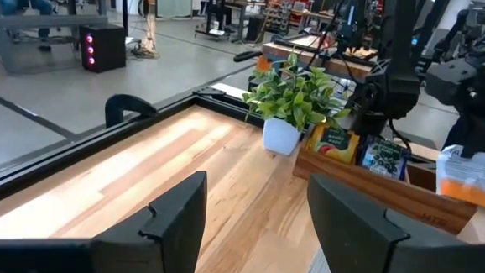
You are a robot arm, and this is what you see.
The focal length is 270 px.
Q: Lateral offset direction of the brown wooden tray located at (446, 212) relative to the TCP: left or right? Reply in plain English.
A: For the brown wooden tray located at (446, 212), it's right.
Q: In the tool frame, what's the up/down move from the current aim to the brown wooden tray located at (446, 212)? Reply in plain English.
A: It's 16.8 cm down.
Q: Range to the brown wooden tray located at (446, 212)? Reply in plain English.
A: Depth: 37.2 cm.
